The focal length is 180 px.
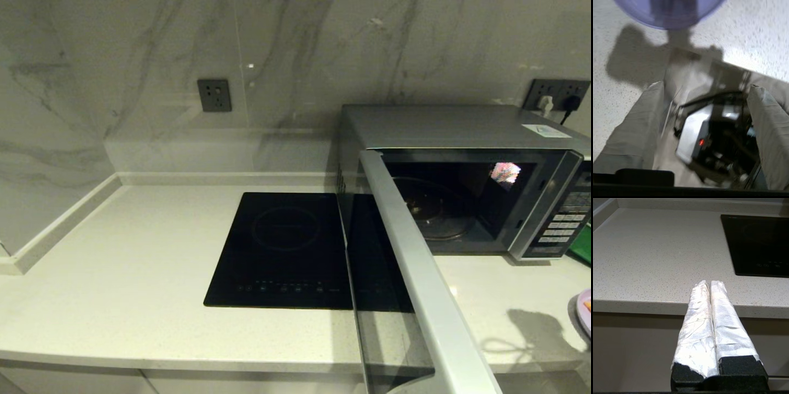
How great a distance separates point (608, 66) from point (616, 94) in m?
0.048

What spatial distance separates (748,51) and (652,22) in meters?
0.156

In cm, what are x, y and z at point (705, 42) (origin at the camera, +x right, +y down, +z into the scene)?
(2.3, -8.9, 28.1)

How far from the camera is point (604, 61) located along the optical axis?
0.934ft

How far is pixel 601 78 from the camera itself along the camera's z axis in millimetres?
291

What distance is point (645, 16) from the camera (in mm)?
268

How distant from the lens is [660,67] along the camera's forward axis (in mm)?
287

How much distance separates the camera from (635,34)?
276mm

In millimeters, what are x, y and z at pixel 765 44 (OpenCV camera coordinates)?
(117, -84, 275)

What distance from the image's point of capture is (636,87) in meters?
0.294

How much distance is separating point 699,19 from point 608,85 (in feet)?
0.599

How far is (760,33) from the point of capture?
272 millimetres

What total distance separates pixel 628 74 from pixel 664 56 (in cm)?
6.6

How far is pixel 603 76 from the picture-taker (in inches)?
11.41

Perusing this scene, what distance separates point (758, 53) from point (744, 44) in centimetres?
2.7

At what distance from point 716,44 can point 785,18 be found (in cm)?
10.9

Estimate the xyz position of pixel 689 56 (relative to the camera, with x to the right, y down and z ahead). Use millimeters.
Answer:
(-3, -68, 286)

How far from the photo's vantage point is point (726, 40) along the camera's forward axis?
279mm
